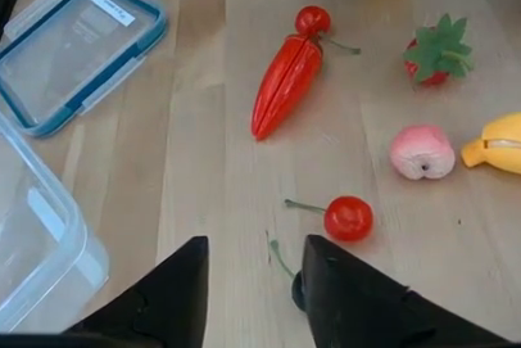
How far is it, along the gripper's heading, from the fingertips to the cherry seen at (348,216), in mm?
Something like 103 millimeters.
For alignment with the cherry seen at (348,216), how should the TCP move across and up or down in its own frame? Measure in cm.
Go 5.6 centimeters to the right and 3.5 centimeters down.
